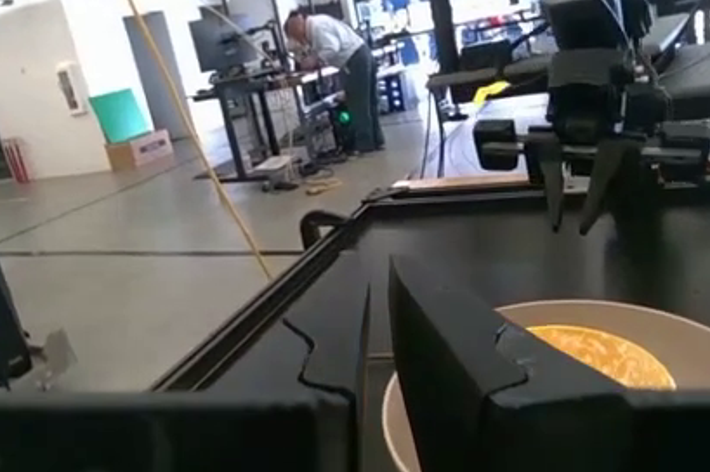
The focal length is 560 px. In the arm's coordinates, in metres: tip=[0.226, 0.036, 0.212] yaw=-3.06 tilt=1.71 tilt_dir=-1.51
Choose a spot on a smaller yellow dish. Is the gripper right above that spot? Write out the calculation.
Smaller yellow dish: pixel (596, 347)
Where the gripper would land: below the picture
Offset right in the picture ≈ 0.123 m
Offset up in the picture ≈ 0.211 m
Picture right, in the arm's axes = (cos(yaw), sin(yaw)) = (cos(-3.06), sin(-3.06)) = (-0.997, -0.082)
Picture up, in the arm's axes = (-sin(yaw), cos(yaw)) = (0.082, -0.997)
Move = offset right * picture right + offset up * picture up = 0.123 * (-0.997, -0.082) + 0.211 * (0.082, -0.997) = (-0.105, -0.220) m
Target = tip + move = (0.226, 0.036) + (-0.105, -0.220) = (0.121, -0.184) m
Distance to move = sqrt((-0.105)^2 + (-0.220)^2) = 0.244 m
Lined up (within 0.02 m)? 0.244 >= 0.02, so no
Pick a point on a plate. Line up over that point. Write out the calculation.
Plate: pixel (709, 361)
Where the gripper would land: below the picture
Offset right in the picture ≈ 0.189 m
Offset up in the picture ≈ 0.208 m
Picture right, in the arm's axes = (cos(yaw), sin(yaw)) = (cos(-3.06), sin(-3.06)) = (-0.997, -0.082)
Picture up, in the arm's axes = (-sin(yaw), cos(yaw)) = (0.082, -0.997)
Move = offset right * picture right + offset up * picture up = 0.189 * (-0.997, -0.082) + 0.208 * (0.082, -0.997) = (-0.171, -0.223) m
Target = tip + move = (0.226, 0.036) + (-0.171, -0.223) = (0.055, -0.187) m
Distance to move = sqrt((-0.171)^2 + (-0.223)^2) = 0.281 m
Lined up to begin with (within 0.02 m)? 0.281 >= 0.02, so no
